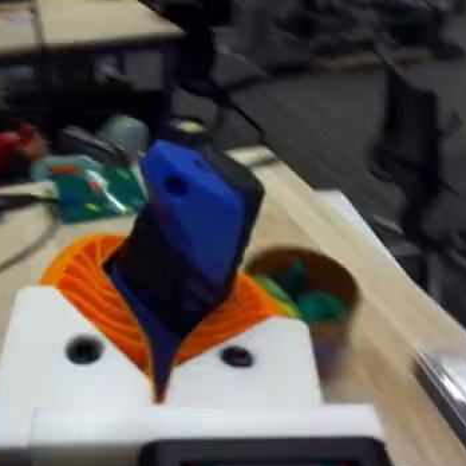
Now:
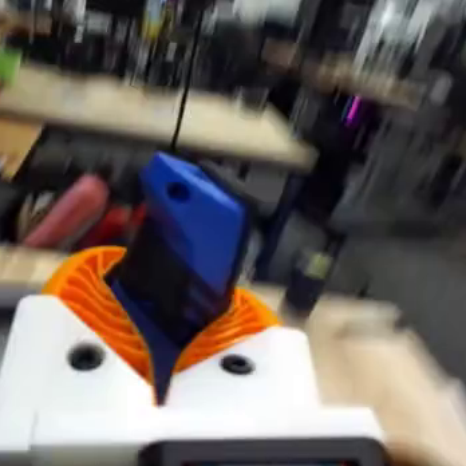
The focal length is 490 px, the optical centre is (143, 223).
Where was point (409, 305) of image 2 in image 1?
[300, 138]
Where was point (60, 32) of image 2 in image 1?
out of view
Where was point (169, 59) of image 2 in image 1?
out of view
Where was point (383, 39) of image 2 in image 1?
out of view
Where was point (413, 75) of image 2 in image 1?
out of view
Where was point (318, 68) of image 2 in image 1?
out of view
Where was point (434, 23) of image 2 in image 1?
out of view
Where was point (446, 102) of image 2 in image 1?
out of view
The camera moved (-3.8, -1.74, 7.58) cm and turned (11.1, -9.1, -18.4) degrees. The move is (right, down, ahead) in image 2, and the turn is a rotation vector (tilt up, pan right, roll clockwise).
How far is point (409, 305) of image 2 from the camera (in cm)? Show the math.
Match in image 1: (300, 138)
Lens distortion: small
With the camera's turn undone = (300, 138) rotated by (-11.1, 9.1, 18.4) degrees = (394, 300)
Parallax in x = 394 - 409 = -15 px
Pixels from centre = 394 - 143 = 251 px
Depth = (focal length * move right - pixels from centre * move ahead) / parallax = (490 * (-3.8) - 251 * 7.58) / (-15) = (-1862 - 1902.58) / (-15) = -3764.58 / (-15) = 251.0 cm
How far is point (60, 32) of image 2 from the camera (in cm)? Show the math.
Match in image 1: out of view, so can't triangulate
Depth: about 324.3 cm
